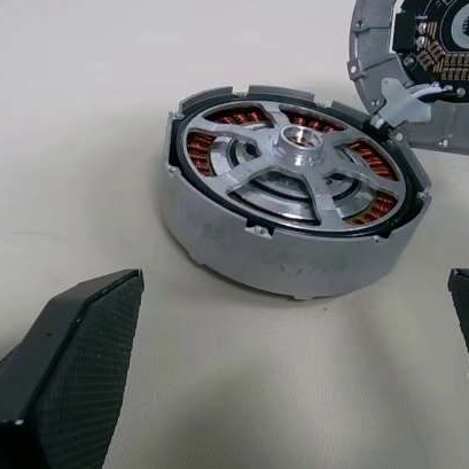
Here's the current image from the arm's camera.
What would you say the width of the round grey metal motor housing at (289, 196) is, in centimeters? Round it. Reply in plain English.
The width across the round grey metal motor housing at (289, 196) works out to 9 cm.

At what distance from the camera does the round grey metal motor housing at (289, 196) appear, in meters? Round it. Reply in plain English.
Looking through the camera, the round grey metal motor housing at (289, 196) is about 0.15 m away.

